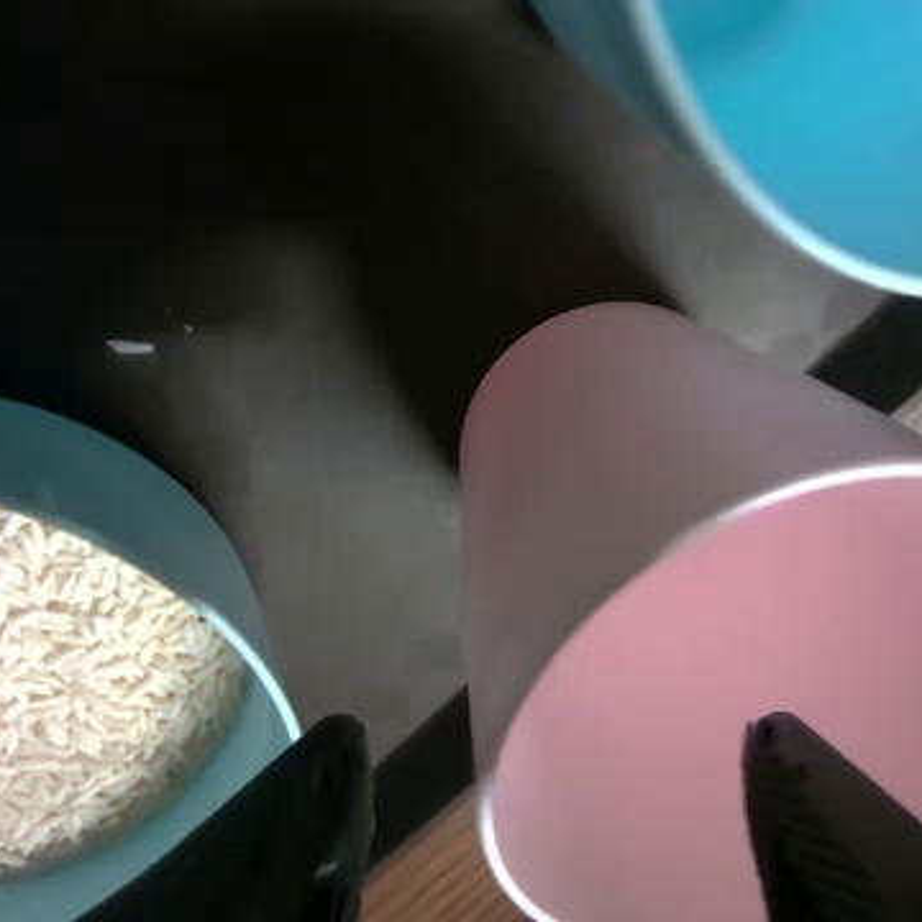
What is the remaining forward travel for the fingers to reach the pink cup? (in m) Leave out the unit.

0.057

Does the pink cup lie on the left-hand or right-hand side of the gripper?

right

